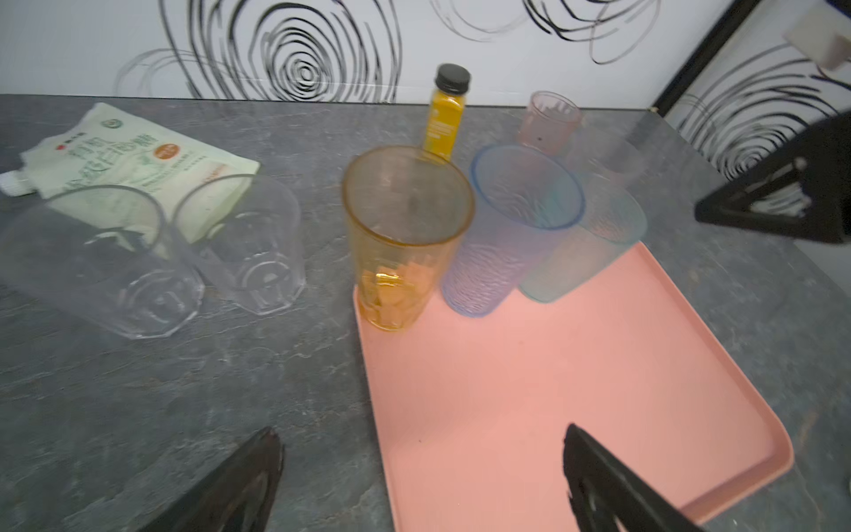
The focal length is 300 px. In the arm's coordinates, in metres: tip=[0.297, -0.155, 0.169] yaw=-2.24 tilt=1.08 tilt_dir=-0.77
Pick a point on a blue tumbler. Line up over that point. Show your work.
Blue tumbler: at (506, 231)
Spot straight below the gripper: (380, 471)
Error right in the picture ≈ 0.063 m
Error up in the picture ≈ 0.120 m
Picture right, in the arm's axes = (cos(yaw), sin(yaw)) = (cos(-2.24), sin(-2.24)) = (-0.620, -0.784)
Picture up, in the arm's axes = (-sin(yaw), cos(yaw)) = (0.784, -0.620)
Move = error right × picture right + error up × picture up = 0.063 × (-0.620, -0.784) + 0.120 × (0.784, -0.620) = (0.055, -0.124) m
Goal = tip + move = (0.297, -0.155) + (0.055, -0.124) = (0.352, -0.279) m
Length of the move = √(0.055² + (-0.124)²) = 0.136 m
Already lined up (within 0.02 m)? 0.136 ≥ 0.02, so no
